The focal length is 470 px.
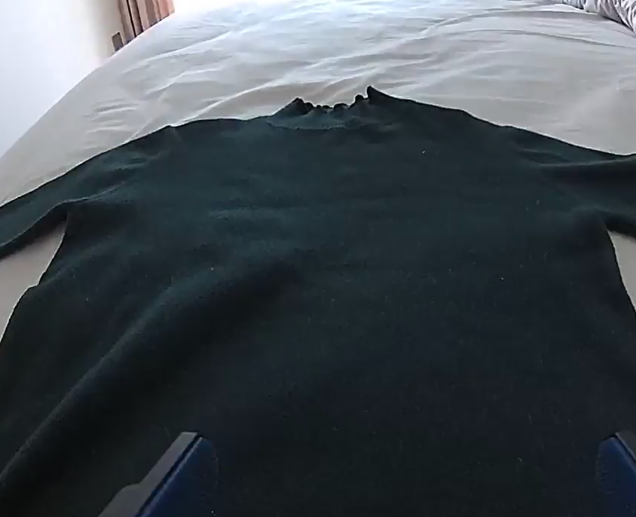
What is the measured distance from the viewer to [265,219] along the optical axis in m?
0.382

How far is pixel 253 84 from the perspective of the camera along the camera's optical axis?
67.9 centimetres

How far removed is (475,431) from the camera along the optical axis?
227mm

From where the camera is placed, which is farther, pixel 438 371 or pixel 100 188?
pixel 100 188

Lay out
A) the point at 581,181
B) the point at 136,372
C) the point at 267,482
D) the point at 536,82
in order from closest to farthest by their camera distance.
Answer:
the point at 267,482, the point at 136,372, the point at 581,181, the point at 536,82

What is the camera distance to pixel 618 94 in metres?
0.585

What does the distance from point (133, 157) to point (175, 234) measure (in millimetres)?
181

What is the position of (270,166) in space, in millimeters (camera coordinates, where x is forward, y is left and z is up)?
(449, 49, 90)

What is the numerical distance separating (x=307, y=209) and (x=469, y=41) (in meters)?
0.622

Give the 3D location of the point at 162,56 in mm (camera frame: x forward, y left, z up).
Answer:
(868, 339, 418)

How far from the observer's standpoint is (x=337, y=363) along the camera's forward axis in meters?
0.272

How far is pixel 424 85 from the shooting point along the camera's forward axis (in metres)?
0.625

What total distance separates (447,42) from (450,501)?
811 mm

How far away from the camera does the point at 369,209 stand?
1.255 ft

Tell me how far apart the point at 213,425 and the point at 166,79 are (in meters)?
0.683

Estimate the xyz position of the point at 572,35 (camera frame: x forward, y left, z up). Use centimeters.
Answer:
(86.4, -55.5, 53.8)

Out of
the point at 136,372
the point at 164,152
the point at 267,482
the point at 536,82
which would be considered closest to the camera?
the point at 267,482

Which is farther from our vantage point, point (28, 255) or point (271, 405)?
point (28, 255)

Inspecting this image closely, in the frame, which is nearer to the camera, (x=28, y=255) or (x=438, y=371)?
(x=438, y=371)

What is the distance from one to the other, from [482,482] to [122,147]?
0.519 metres

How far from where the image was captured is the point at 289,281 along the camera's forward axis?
0.325 m

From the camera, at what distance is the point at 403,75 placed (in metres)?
0.658
